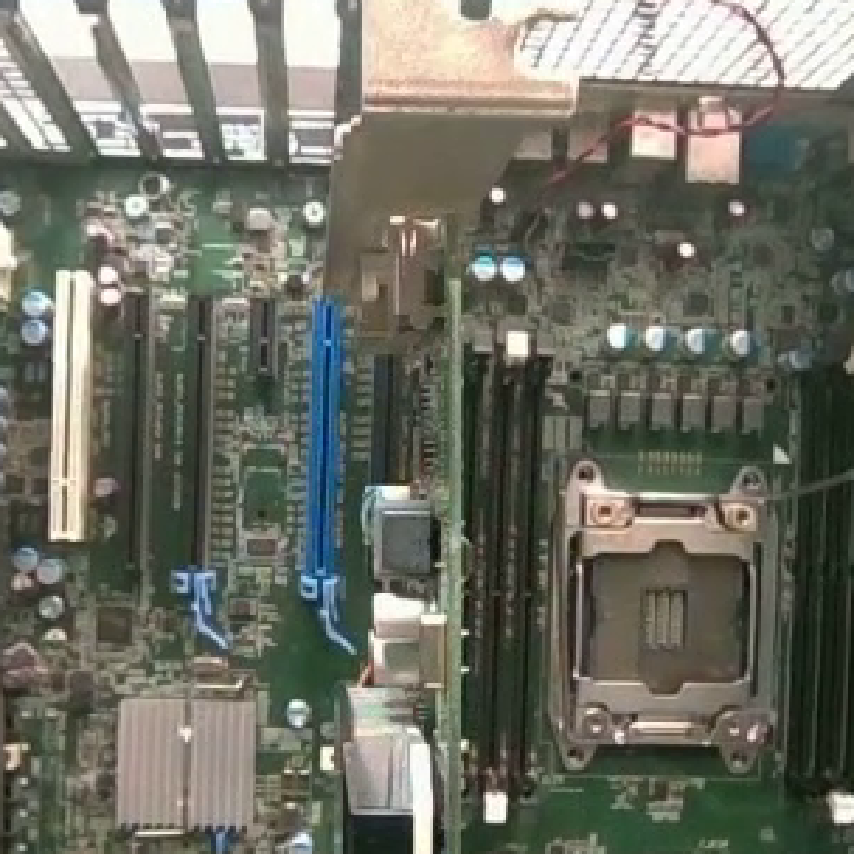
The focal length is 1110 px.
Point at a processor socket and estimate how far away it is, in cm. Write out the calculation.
Position in the image: (661, 577)
Opposite edges: (661, 744), (665, 494)
Apparent size = √((665 − 661)² + (744 − 494)²) = 250 px
True size ≈ 8.3 cm
Distance = focal length × true size ÷ apparent size = 1110 × 8.3 ÷ 250 = 36.9 cm
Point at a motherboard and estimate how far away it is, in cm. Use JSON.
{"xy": [636, 478], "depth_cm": 36.9}
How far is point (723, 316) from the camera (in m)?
0.369
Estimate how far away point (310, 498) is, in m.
0.362
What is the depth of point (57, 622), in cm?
36.4
